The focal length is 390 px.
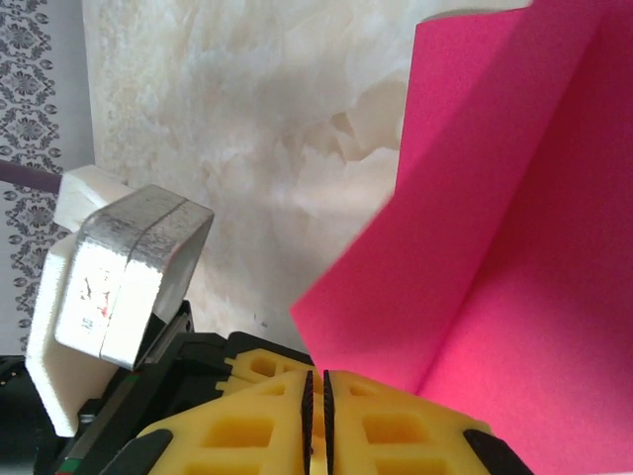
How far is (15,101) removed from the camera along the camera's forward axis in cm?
51.3

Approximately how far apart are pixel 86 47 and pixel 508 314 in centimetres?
60.2

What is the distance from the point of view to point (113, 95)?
1.404 ft

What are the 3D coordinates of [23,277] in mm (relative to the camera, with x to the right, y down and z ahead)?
(-405, 49, 531)

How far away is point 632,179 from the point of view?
8.7 cm

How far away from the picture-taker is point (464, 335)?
0.395 feet

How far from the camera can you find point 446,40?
0.388 ft

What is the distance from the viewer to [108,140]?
46.3cm

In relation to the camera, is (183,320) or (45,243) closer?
(183,320)

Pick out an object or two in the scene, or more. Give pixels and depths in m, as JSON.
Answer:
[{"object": "folded paper", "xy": [515, 218], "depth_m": 0.107}]

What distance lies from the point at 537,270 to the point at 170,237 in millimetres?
98

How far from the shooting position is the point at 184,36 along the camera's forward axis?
26.9 centimetres

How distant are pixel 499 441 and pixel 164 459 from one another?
5.1cm

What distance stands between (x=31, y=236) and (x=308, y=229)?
52.5 centimetres

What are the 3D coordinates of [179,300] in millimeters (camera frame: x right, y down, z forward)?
(-47, 20, 133)

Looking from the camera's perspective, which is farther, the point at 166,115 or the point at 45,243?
the point at 45,243

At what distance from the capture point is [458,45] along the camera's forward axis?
0.115 meters

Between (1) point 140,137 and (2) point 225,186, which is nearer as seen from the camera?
(2) point 225,186
